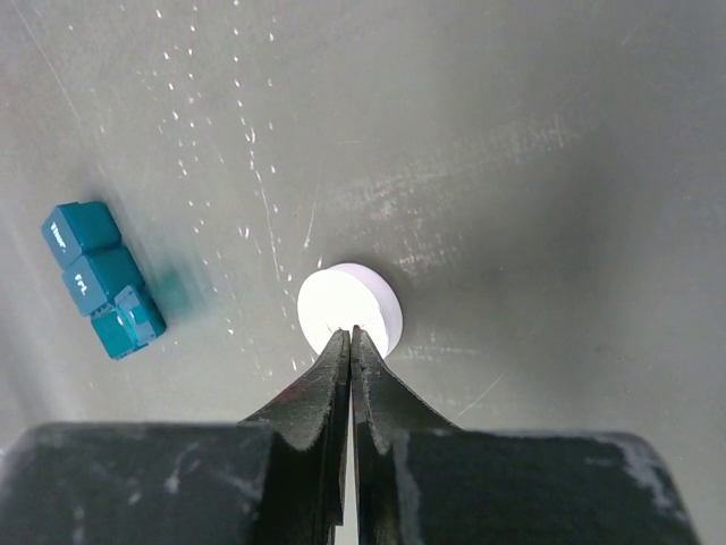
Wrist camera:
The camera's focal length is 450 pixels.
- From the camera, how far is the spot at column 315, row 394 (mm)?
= 89
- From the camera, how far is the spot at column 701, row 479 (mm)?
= 120
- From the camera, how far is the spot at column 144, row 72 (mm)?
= 195
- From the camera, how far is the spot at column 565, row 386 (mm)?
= 133
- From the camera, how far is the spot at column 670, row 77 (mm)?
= 97
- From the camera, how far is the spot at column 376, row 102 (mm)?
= 138
